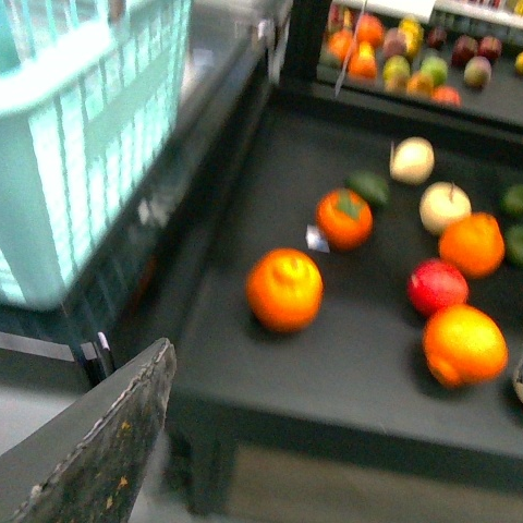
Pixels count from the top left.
To line the gripper up with the teal basket at <70, 142>, it needs to move sixteen centimetres left.
The axial distance from the jaws to the teal basket at <70, 142> is twenty-one centimetres.
